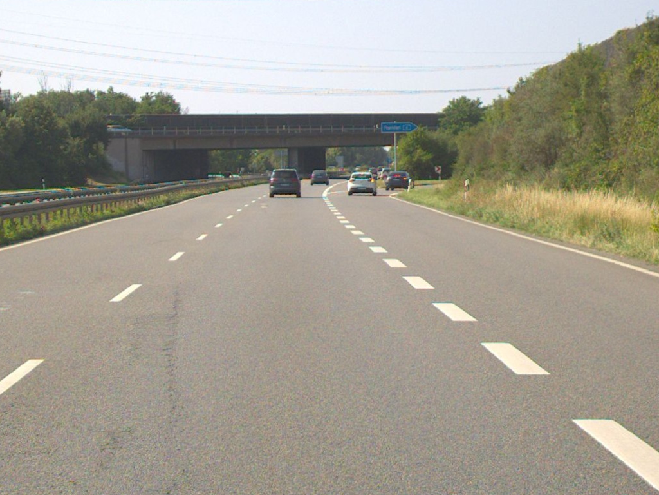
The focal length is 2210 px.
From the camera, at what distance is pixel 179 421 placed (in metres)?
13.7

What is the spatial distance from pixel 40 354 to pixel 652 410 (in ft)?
19.5

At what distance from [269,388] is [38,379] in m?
1.77

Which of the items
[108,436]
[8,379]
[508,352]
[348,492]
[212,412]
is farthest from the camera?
[508,352]

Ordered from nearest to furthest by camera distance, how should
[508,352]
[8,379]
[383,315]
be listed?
[8,379] → [508,352] → [383,315]

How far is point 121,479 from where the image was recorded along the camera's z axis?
36.1 feet

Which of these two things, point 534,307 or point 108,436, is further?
point 534,307

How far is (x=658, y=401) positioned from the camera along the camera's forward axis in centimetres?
1464

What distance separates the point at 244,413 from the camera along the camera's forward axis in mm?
14101

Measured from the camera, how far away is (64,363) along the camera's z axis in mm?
17502

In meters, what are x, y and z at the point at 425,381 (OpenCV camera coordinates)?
(0.71, 0.98, 16.33)

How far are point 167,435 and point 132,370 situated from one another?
13.6ft

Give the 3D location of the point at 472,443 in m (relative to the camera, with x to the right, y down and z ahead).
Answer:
(0.81, 1.10, 12.55)

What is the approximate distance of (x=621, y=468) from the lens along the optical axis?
1150 cm

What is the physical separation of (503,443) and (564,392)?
2992 mm

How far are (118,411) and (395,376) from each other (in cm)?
309

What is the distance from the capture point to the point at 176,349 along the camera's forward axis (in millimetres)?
19130

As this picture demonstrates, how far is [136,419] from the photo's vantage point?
44.9ft

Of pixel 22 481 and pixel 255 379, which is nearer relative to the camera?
pixel 22 481

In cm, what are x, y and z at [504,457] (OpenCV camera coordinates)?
(94, 112, 1192)

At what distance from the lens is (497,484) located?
10.9 m

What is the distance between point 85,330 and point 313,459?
9.33 metres

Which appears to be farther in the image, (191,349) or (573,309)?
(573,309)
